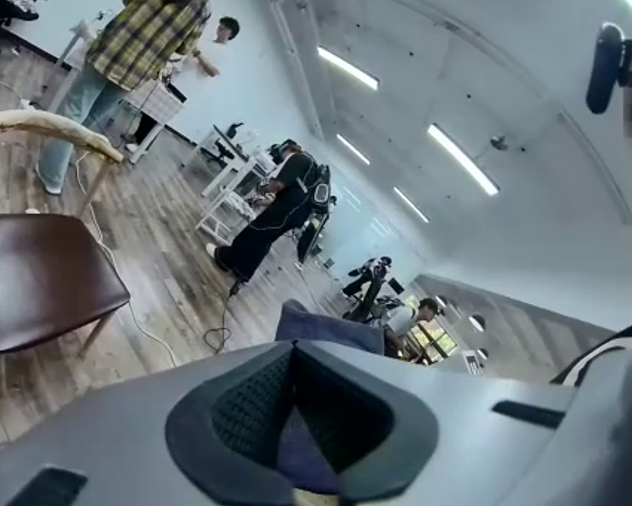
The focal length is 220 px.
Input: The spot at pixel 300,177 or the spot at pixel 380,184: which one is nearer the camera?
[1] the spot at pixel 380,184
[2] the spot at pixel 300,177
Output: 2
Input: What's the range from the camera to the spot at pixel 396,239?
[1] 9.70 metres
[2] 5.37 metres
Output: 2
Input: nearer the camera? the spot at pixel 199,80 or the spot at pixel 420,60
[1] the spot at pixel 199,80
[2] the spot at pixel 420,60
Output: 1
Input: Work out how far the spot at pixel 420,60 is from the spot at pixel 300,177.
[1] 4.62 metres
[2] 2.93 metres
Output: 2
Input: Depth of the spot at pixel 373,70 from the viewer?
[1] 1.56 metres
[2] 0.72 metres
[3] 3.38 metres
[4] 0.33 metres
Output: 3
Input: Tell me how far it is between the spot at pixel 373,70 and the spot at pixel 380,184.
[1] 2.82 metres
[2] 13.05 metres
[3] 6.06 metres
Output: 1
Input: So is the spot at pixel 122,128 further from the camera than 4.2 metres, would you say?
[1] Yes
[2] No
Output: 2
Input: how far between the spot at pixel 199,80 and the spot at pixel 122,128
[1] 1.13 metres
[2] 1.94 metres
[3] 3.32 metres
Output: 1
